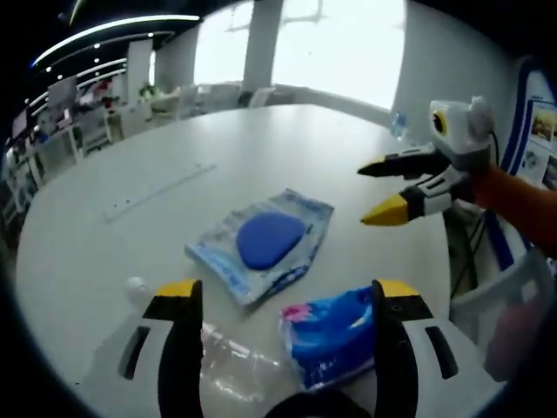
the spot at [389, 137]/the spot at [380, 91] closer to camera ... the spot at [389, 137]
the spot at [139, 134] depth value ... 24.6 in
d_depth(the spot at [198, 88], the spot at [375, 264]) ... 69.9 in
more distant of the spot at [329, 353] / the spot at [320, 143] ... the spot at [320, 143]
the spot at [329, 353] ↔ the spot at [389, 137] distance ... 53.3 in
